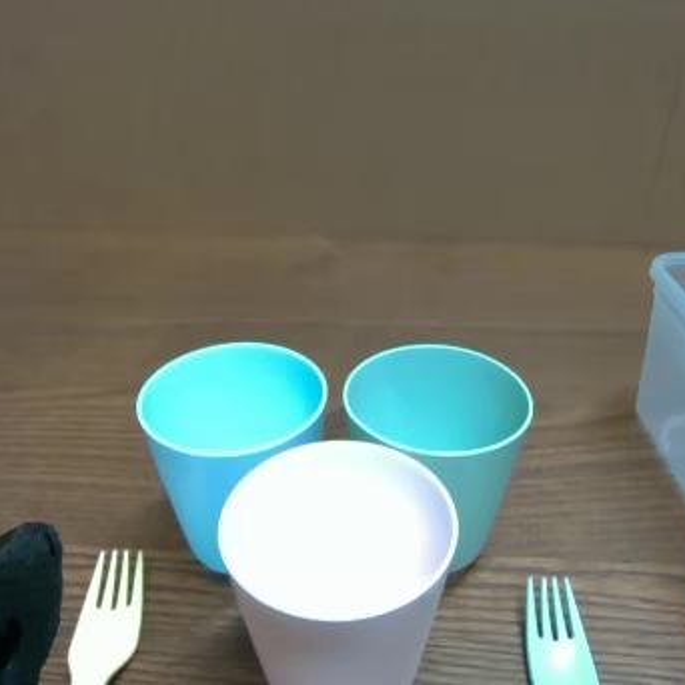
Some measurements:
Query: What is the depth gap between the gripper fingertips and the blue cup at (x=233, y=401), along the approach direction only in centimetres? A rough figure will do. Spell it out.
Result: eighteen centimetres
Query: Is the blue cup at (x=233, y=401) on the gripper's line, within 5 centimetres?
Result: no
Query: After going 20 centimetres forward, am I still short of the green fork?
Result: no
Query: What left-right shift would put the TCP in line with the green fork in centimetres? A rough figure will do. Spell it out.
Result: seven centimetres to the right
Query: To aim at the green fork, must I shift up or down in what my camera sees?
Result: down
